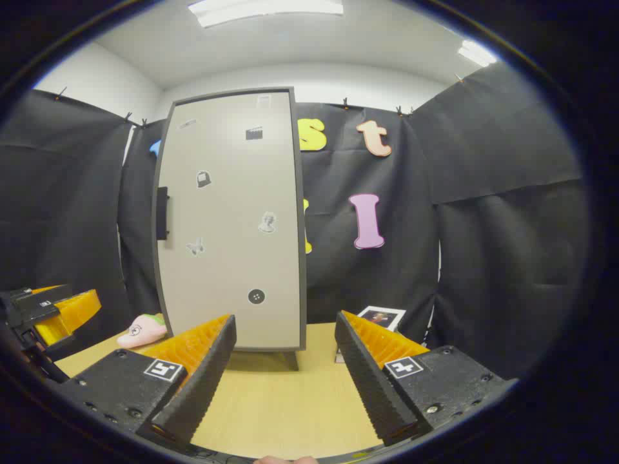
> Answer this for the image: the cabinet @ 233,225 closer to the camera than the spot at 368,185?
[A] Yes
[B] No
[A] Yes
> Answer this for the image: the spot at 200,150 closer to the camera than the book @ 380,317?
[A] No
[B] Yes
[B] Yes
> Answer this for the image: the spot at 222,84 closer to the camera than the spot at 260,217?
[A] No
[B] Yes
[A] No
